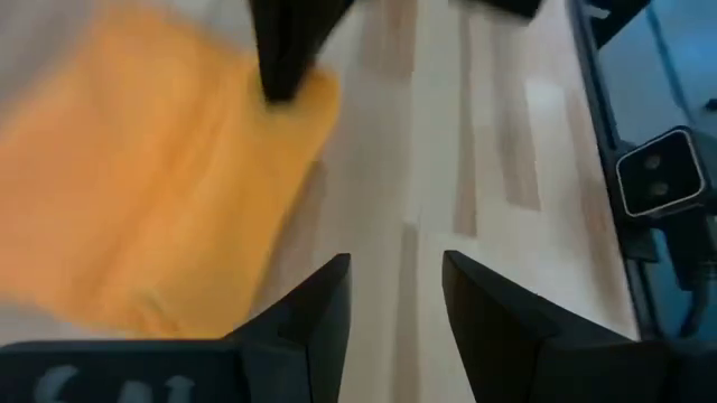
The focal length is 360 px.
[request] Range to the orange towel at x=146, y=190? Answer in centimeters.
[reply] From where the picture was taken, the orange towel at x=146, y=190 is about 16.4 centimeters away.
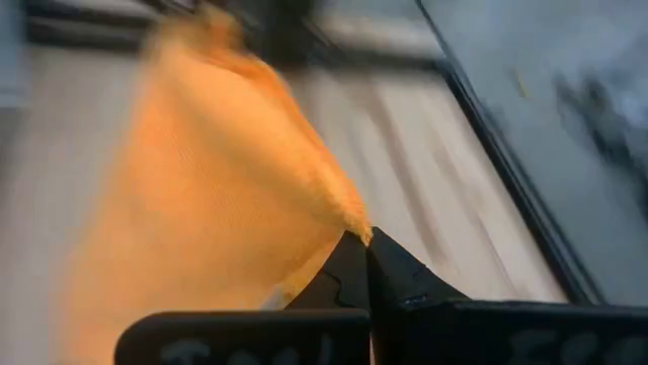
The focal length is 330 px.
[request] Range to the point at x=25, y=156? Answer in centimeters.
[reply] From where the picture was taken, the point at x=25, y=156 is about 36.7 centimeters away.
